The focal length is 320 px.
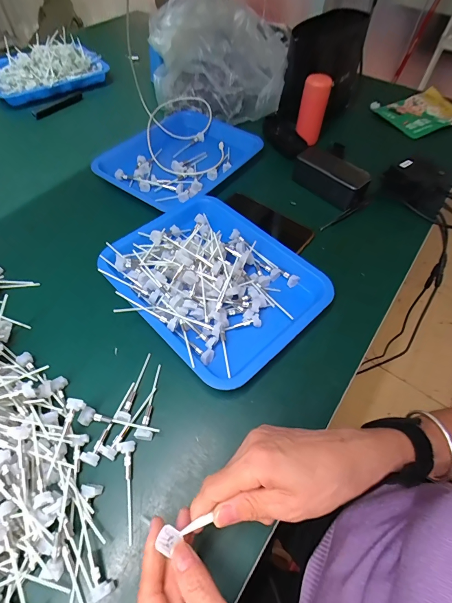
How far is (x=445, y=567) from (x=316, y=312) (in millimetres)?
262

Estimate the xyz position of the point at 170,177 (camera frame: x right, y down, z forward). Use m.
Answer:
(-0.107, -0.236, 0.606)

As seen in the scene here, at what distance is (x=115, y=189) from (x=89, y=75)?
1.624 feet

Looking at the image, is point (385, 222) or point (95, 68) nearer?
point (385, 222)

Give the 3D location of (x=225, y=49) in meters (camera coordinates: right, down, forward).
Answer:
(0.000, -0.527, 0.665)

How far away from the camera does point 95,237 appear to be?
1.682ft

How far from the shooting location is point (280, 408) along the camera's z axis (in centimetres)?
35.8

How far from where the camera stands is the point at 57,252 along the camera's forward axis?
0.493 metres

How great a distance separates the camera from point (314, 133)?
2.286 feet

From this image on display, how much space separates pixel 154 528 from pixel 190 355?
0.559 ft

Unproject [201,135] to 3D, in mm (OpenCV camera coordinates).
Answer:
(-52, -355, 681)

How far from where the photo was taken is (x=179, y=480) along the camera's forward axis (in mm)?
323

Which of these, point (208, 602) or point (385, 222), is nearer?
point (208, 602)

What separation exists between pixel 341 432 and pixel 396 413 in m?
1.086

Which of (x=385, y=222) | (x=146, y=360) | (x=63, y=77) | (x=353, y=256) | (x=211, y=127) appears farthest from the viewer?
(x=63, y=77)

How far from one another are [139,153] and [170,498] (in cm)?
58.5

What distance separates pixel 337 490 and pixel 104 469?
0.234 m

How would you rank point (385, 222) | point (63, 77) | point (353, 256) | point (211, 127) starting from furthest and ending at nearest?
point (63, 77), point (211, 127), point (385, 222), point (353, 256)

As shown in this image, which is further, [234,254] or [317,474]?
[234,254]

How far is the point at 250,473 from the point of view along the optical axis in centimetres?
23.0

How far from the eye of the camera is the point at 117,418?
0.345 m

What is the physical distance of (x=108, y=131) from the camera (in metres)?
0.631

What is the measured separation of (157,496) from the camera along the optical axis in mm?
316
